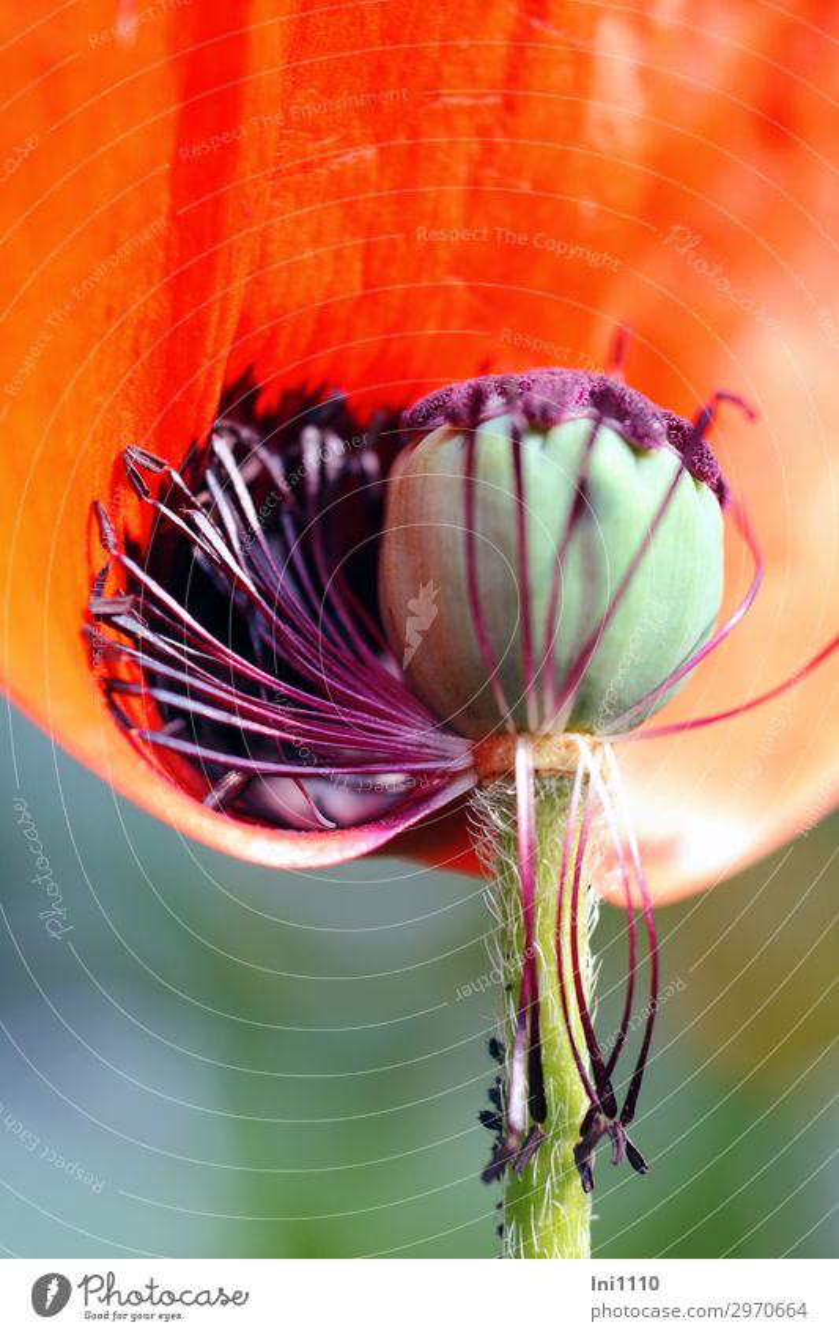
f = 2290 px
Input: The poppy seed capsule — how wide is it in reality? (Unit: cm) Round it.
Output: 2 cm
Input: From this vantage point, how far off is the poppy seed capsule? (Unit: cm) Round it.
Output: 14 cm
